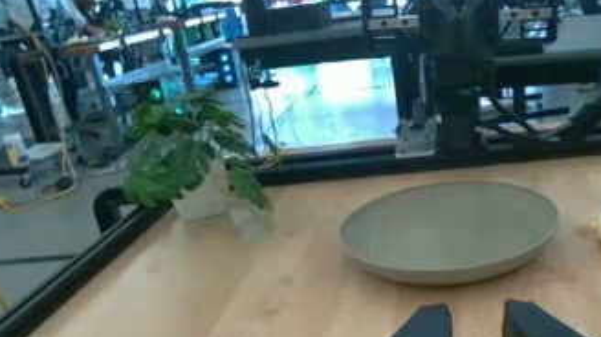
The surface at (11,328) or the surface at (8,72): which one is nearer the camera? the surface at (11,328)
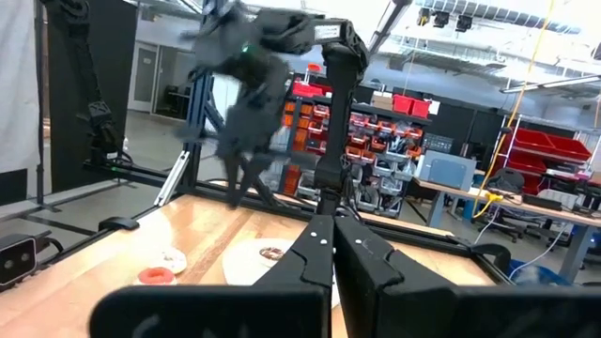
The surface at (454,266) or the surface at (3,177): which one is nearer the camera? the surface at (454,266)
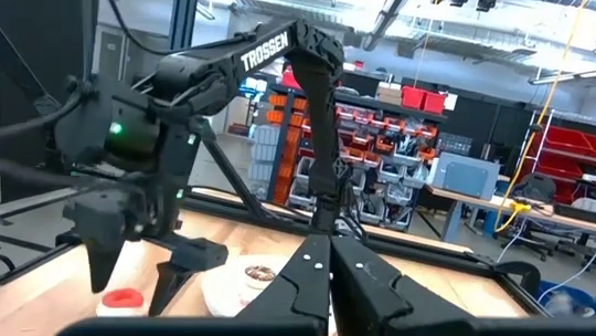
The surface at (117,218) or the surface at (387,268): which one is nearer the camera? the surface at (387,268)
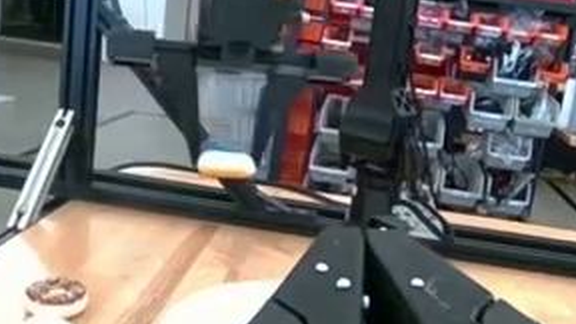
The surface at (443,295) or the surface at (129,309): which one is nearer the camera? the surface at (443,295)
